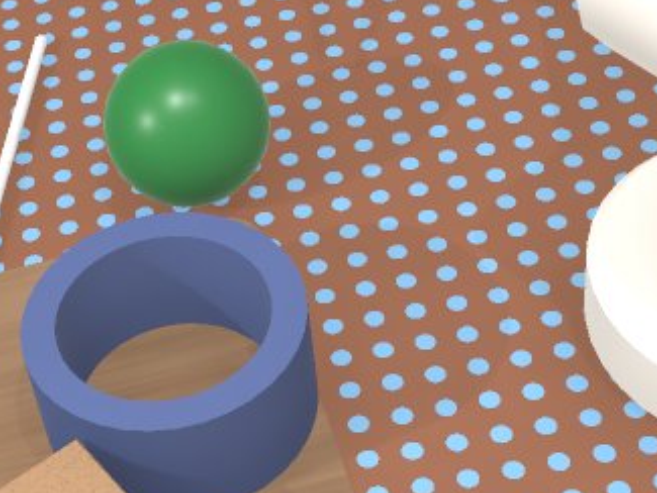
### What's the camera's distance to the ball at (186,124)? No need to be exact. Answer in a sentence.
The ball at (186,124) lies at roughly 641mm from the camera.

### What's the range from the camera to the surface at (625,340)? No need to be exact. Answer in a sentence.
Along the camera's viewing axis, the surface at (625,340) is 588mm out.

### So how far away from us is the surface at (328,100) in this picture? No need to be exact. Answer in a sentence.
From where the picture was taken, the surface at (328,100) is about 729mm away.

